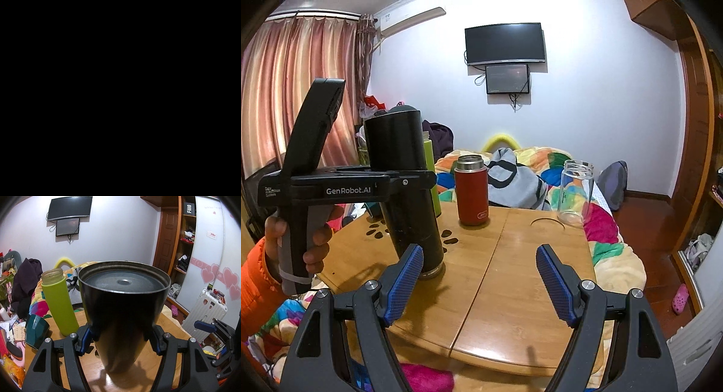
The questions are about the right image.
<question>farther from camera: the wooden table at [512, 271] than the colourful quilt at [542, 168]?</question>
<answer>no</answer>
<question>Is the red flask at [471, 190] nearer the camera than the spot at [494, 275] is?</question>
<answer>no</answer>
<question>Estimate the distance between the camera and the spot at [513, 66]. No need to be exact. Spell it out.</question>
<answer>one hundred thirty-four centimetres</answer>
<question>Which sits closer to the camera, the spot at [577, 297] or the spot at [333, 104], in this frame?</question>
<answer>the spot at [577, 297]</answer>
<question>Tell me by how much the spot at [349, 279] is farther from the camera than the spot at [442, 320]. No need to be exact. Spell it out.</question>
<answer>four centimetres</answer>
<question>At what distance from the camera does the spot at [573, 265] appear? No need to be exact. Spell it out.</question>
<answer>twenty-four centimetres</answer>
